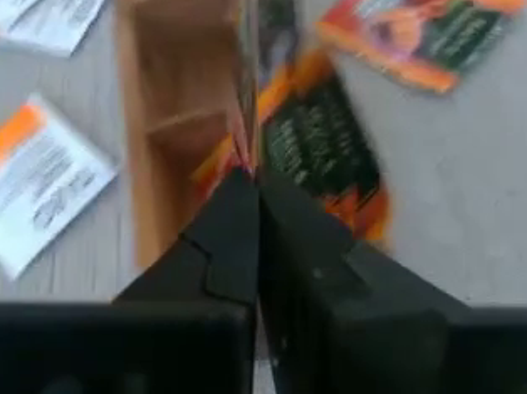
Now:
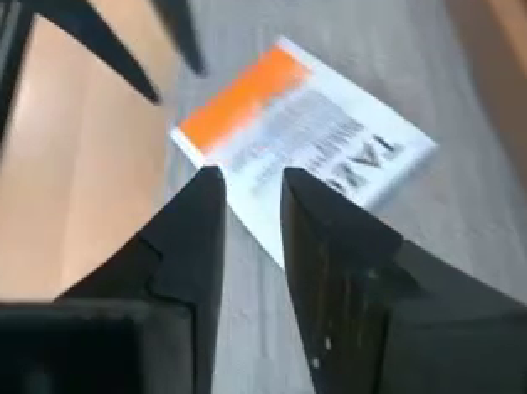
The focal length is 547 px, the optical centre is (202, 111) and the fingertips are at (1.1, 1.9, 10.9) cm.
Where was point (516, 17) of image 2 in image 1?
[134, 89]
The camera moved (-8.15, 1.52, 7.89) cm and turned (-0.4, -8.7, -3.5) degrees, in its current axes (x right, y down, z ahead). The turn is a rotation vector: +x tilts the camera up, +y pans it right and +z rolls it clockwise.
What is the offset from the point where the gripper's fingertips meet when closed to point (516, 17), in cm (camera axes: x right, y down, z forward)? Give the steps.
Match in image 1: (134, 89)
Lens distortion: small
Corrected for the turn = (134, 89) rotated by (0.4, 8.7, 3.5) degrees = (219, 84)
Parallax in x = 219 - 516 = -297 px
Pixels from centre = 219 - 202 = 17 px
Depth = (focal length × move right - pixels from centre × move ahead) / parallax = (547 × (-8.15) - 17 × 7.89) / (-297) = (-4458.05 - 134.13) / (-297) = -4592.18 / (-297) = 15.5 cm
Right of the camera = (x - centre x) × depth / focal length = (516 - 202) × 15.5 / 547 = 8.9 cm
Down from the camera = (y - centre y) × depth / focal length = (17 - 111) × 15.5 / 547 = -2.7 cm
From the fingertips = (right, down, depth) - fingertips = (8.9, -2.7, 15.5) - (1.1, 1.9, 10.9) = (7.8, -4.6, 4.6) cm
Is that point where the fingertips would close? no
